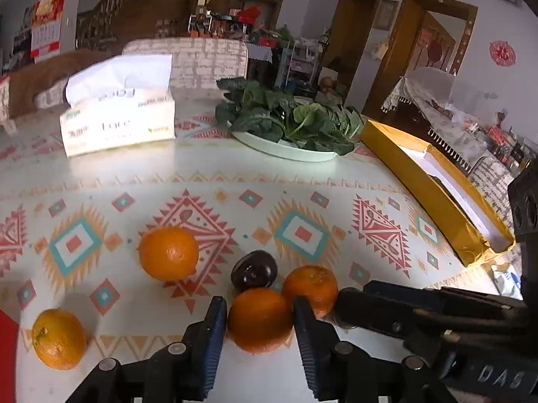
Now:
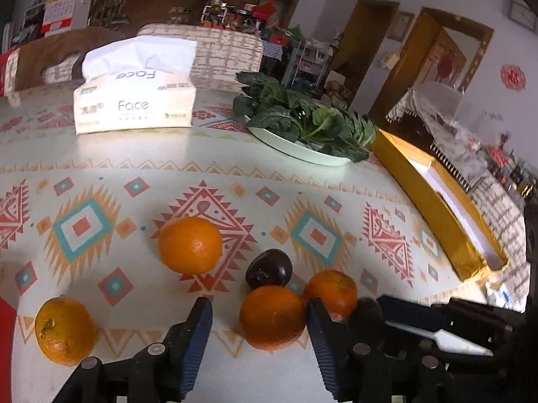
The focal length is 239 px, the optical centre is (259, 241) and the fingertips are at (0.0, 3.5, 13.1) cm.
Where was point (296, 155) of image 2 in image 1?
[281, 154]
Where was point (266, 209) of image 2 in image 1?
[249, 212]
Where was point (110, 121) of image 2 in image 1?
[97, 141]
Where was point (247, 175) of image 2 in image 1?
[230, 180]
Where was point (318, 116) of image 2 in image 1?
[299, 114]
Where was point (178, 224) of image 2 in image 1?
[156, 234]
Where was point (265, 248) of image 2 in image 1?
[248, 250]
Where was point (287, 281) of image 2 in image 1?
[272, 281]
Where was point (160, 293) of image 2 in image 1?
[145, 300]
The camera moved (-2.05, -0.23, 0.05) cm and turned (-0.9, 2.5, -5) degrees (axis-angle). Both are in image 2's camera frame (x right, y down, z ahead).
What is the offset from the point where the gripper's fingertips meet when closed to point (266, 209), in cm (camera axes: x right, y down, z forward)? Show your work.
Same point in image 1: (249, 212)
Lens distortion: small
Corrected for the turn = (249, 212) rotated by (0.9, -2.5, 5) degrees = (241, 207)
Shift in x = 241 − 266 = -25 px
Pixels from centre = 241 − 259 = -18 px
Depth = (focal length × move right − pixels from centre × move ahead) ÷ shift = (239 × (-2.05) − (-18) × 0.05) ÷ (-25) = (-489.95 − (-0.9)) ÷ (-25) = -489.05 ÷ (-25) = 19.6 cm
Right of the camera = (x − centre x) × depth ÷ focal length = (266 − 259) × 19.6 ÷ 239 = 0.6 cm
Down from the camera = (y − centre y) × depth ÷ focal length = (209 − 241) × 19.6 ÷ 239 = -2.6 cm
From the fingertips = (right, down, depth) − fingertips = (0.6, -2.6, 19.6) − (0.0, 3.5, 13.1) = (0.6, -6.1, 6.5) cm
Between the fingers? no
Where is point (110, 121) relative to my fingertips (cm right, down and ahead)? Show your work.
Same point in image 1: (97, 141)
Lens distortion: too large to triangulate
Depth ≈ 19.3 cm
Right of the camera ≈ -15.8 cm
Down from the camera ≈ -12.8 cm
From the fingertips = (right, down, depth) − fingertips = (-15.8, -12.8, 19.3) − (0.0, 3.5, 13.1) = (-15.8, -16.3, 6.2) cm
Between the fingers? no
